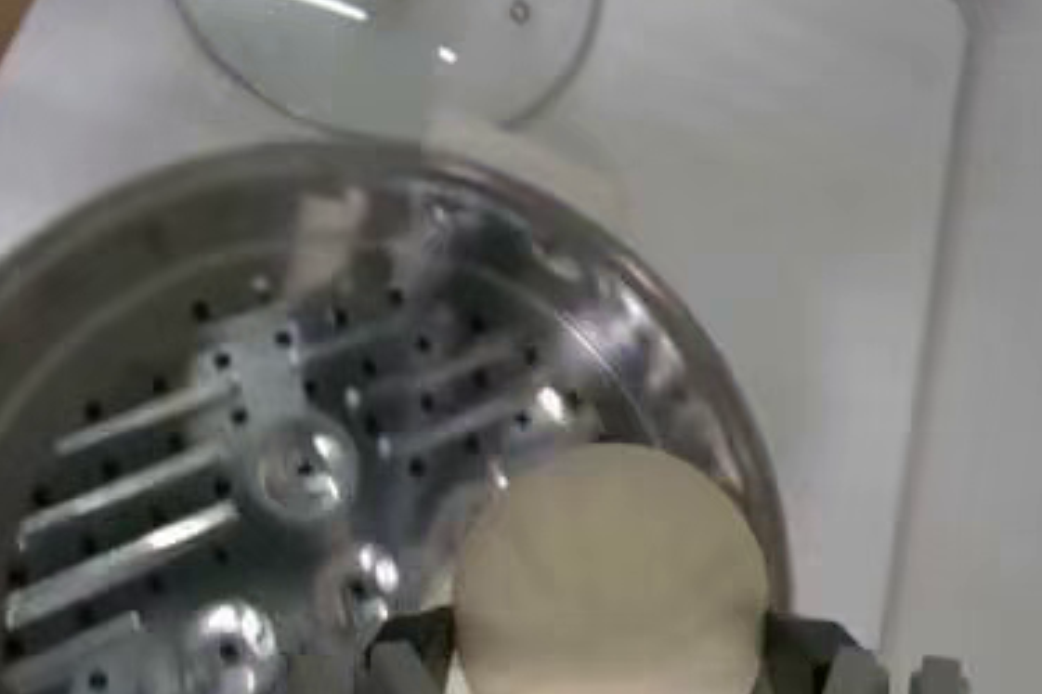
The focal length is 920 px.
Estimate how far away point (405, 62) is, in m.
0.57
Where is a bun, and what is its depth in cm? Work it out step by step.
Location: (608, 581)
Edge pixels: (455, 579), (767, 579)
Apparent span = 767 - 455 = 312 px
Actual span: about 7.8 cm
Distance = focal length * actual span / apparent span = 920 * 7.8 / 312 = 23.0 cm
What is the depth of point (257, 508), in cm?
35.1
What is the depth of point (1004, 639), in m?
0.49
